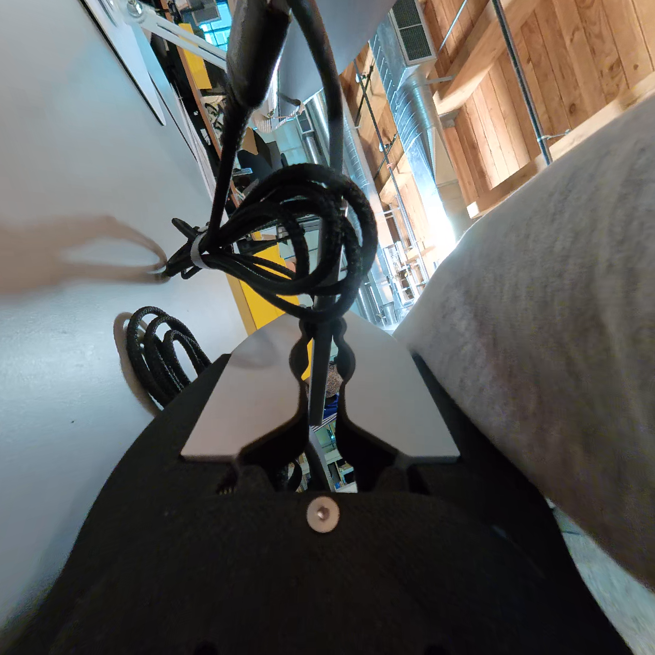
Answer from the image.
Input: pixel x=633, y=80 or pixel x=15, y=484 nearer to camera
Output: Pixel x=15, y=484
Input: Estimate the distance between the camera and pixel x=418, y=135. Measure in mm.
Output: About 2736 millimeters
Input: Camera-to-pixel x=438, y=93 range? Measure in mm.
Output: About 2936 millimeters
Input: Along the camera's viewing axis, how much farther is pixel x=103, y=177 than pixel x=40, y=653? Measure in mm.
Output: About 114 millimeters
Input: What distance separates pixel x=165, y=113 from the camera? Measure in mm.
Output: About 412 millimeters
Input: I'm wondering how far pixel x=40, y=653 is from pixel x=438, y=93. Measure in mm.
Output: About 4050 millimeters
